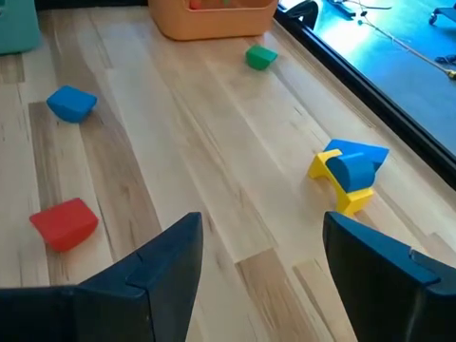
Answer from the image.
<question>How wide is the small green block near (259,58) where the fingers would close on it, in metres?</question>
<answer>Looks like 0.039 metres.</answer>
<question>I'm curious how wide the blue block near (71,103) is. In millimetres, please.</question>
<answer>Roughly 40 millimetres.</answer>
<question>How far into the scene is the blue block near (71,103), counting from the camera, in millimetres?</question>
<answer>About 313 millimetres.</answer>
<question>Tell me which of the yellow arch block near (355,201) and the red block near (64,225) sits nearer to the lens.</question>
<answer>The closer one is the red block.</answer>
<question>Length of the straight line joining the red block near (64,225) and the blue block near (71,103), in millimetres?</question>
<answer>It comes to 144 millimetres.</answer>
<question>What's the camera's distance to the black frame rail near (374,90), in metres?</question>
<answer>0.428 metres or so.</answer>
